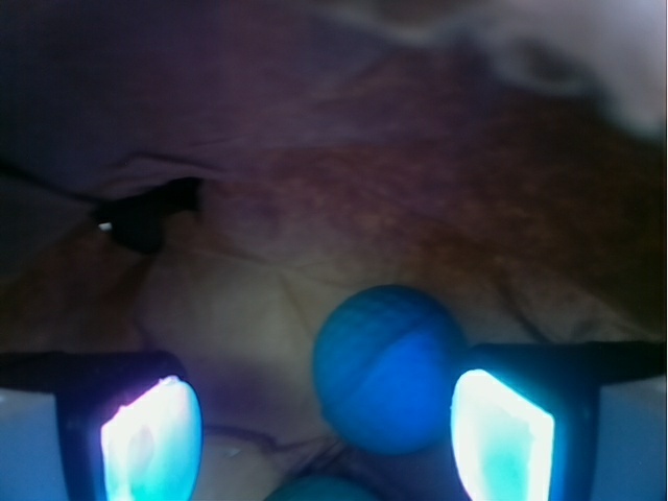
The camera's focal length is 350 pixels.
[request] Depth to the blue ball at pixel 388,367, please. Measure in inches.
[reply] Maybe 2.9 in.
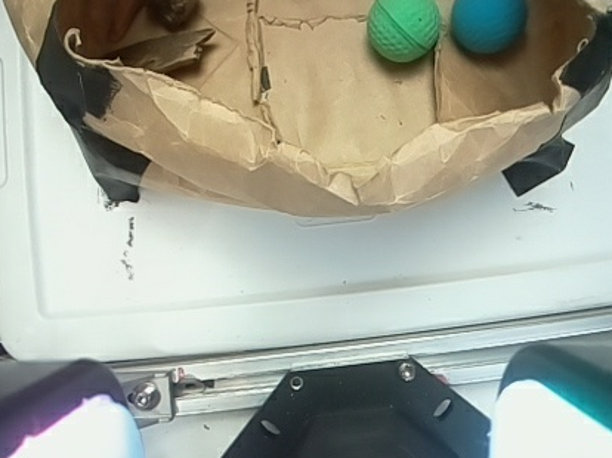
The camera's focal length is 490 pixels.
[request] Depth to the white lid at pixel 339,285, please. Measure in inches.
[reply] Maybe 11.1 in.
